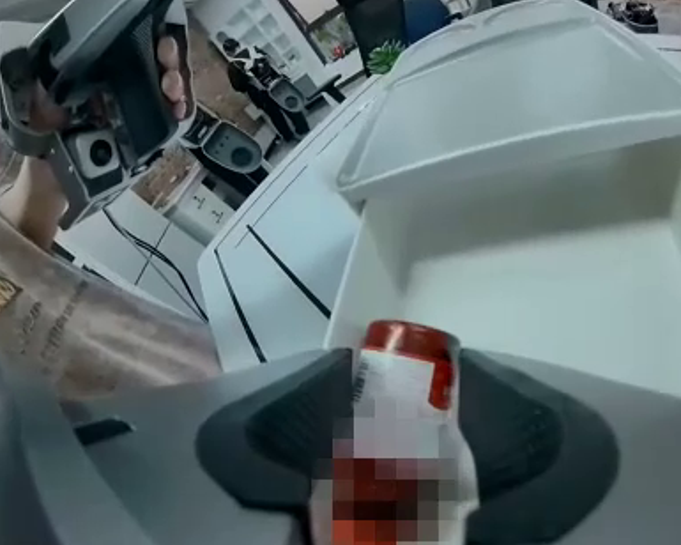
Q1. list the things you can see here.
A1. there's a red-topped container, dark gripper jaws, an open white box with a lid, a white table, a person holding a handheld device, some cables, a green plant and white shelves.

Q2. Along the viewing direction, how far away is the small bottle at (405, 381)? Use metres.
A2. Approximately 0.103 metres

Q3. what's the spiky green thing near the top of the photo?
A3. it looks like a small green plant.

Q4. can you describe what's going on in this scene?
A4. a gripper with dark pads is holding a small container with a red top, right by an open white box on a white table. on the left, someone in a brownish top is holding a similar gripper device. the background looks like an office or lab with shelves and some dark equipment.

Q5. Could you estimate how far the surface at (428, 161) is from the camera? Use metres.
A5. Approximately 0.107 metres

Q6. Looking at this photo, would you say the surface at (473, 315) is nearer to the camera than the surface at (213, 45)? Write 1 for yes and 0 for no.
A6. 1

